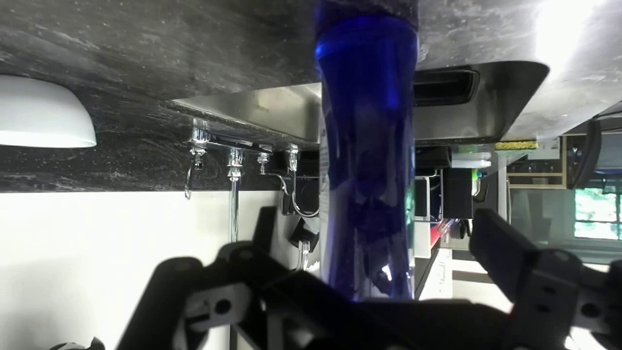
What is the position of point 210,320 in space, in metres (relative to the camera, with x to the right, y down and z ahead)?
(-0.032, 0.046, 0.114)

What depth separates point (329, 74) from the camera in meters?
0.197

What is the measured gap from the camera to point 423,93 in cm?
76.4

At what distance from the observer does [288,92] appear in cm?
72.8

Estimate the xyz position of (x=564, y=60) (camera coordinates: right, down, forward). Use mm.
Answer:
(177, -82, 250)

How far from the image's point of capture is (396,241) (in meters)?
0.178

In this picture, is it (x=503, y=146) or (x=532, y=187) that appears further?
(x=532, y=187)

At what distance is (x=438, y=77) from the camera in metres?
0.703

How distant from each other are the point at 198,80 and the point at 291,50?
111mm

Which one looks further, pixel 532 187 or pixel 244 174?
pixel 532 187

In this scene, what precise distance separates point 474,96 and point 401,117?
601 millimetres

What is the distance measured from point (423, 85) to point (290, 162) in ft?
1.156

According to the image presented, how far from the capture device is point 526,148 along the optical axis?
0.666 m

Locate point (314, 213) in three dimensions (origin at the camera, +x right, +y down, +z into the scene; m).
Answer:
(0.008, 0.088, 0.861)

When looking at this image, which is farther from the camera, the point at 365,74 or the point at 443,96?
the point at 443,96

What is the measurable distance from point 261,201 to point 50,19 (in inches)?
27.53

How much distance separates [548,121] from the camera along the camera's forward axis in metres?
0.476

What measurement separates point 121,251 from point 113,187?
9.6cm

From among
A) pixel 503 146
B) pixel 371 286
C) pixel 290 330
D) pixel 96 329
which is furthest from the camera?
pixel 503 146

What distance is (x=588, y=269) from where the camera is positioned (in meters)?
0.116

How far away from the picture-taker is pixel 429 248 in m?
0.792

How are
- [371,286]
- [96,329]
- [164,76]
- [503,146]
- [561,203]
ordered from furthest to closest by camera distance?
[561,203], [503,146], [96,329], [164,76], [371,286]

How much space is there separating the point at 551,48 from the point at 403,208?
15.5 centimetres
